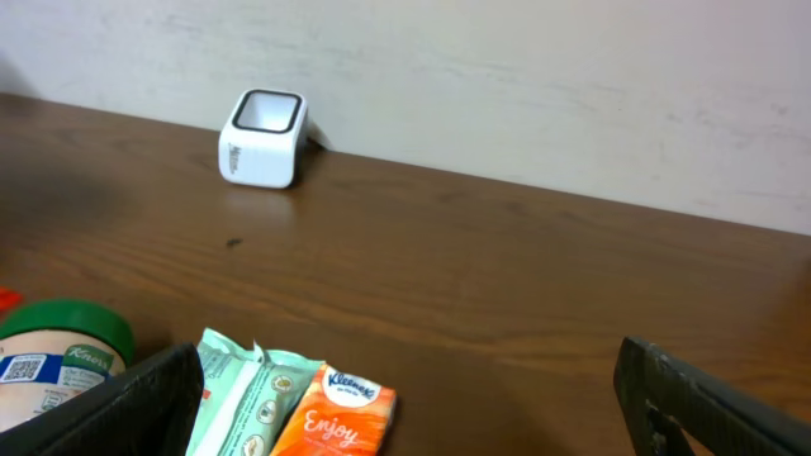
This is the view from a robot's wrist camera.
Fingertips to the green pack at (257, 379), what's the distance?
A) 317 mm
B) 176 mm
B
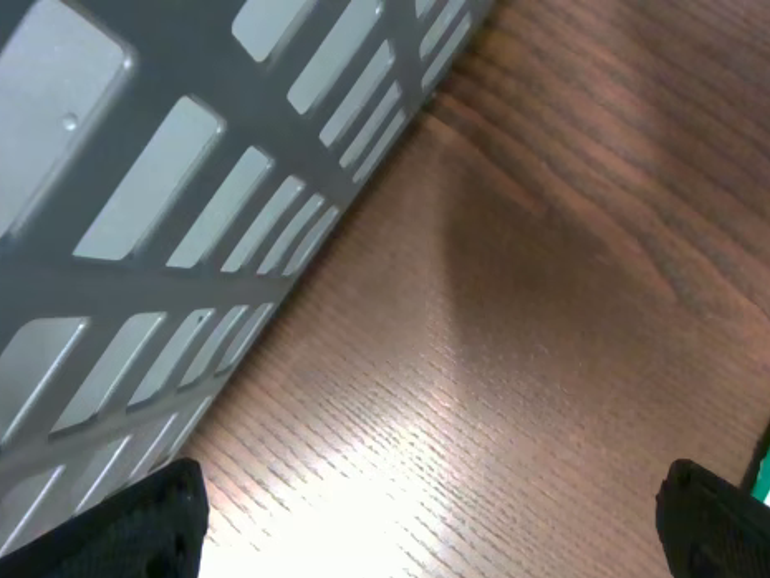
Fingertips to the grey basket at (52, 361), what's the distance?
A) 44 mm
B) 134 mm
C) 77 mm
C
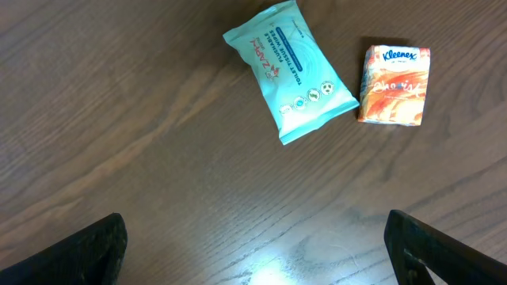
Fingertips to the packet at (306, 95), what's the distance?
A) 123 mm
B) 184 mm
B
